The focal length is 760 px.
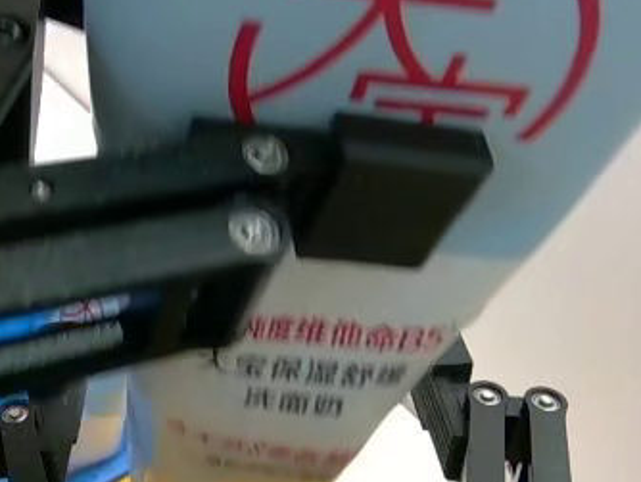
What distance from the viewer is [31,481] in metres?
0.12

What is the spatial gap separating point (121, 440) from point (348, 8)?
33.9cm

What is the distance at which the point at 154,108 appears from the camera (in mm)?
82

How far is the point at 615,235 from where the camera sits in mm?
461

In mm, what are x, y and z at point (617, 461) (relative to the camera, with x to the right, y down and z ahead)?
(183, 138, 491)

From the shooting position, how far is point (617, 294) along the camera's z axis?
0.47m

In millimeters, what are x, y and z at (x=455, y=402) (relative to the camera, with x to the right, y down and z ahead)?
(26, 32, 153)

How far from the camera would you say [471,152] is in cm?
8.4

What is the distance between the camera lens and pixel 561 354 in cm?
50.0

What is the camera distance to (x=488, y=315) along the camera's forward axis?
530 mm

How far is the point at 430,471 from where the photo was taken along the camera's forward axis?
1.715 feet

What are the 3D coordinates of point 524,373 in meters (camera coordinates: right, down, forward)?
(0.134, 0.088, 0.521)

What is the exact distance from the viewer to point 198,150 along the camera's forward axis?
7.7 cm

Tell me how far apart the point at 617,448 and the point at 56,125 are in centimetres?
52.7
